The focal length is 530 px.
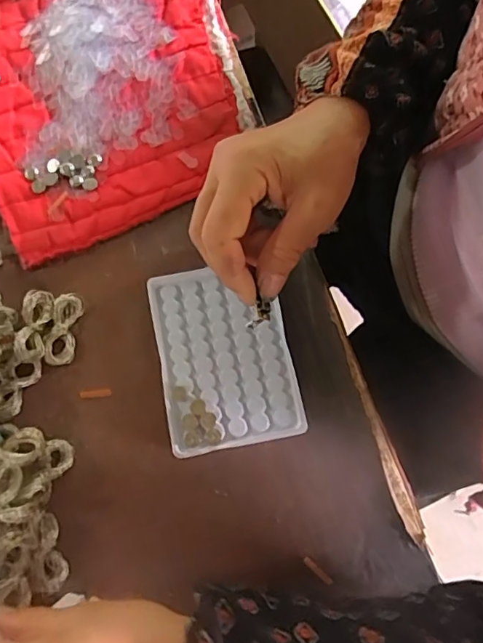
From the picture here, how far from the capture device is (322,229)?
0.289 metres

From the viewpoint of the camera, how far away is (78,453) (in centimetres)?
38.2

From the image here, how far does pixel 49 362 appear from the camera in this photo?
38.3cm

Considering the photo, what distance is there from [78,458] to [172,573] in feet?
0.325

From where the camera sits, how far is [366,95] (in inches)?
11.57

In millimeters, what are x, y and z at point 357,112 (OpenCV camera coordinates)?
(68, -122, 297)

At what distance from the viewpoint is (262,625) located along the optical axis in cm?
27.9

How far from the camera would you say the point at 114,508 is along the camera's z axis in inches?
14.78

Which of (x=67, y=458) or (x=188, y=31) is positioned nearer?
(x=67, y=458)

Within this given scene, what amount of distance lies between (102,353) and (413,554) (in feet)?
0.830

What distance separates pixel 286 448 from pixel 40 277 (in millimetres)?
224

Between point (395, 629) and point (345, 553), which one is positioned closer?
point (395, 629)

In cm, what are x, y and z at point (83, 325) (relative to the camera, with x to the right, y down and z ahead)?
(-11.9, 0.2, 39.7)

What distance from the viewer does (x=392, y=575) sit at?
36.4cm

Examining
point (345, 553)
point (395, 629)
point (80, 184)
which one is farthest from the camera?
point (80, 184)

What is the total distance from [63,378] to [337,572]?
22.9 cm

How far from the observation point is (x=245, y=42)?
46.19 inches

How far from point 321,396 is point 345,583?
0.119 meters

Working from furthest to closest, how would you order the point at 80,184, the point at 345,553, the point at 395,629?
the point at 80,184 > the point at 345,553 > the point at 395,629

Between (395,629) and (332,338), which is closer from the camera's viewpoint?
(395,629)

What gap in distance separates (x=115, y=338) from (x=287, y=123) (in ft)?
0.662

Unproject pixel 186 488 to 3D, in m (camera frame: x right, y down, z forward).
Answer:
(-0.038, 0.113, 0.375)

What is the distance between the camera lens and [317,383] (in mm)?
384
